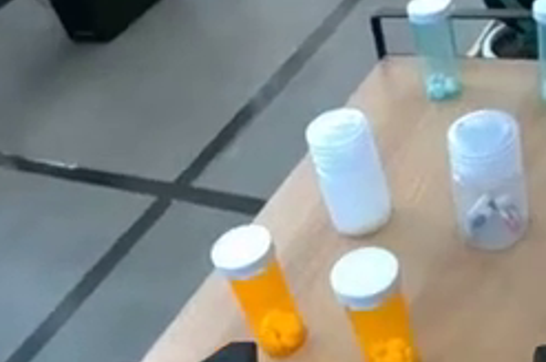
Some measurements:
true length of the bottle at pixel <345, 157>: 66mm.
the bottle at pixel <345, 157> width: 33mm.
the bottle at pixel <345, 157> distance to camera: 357mm.
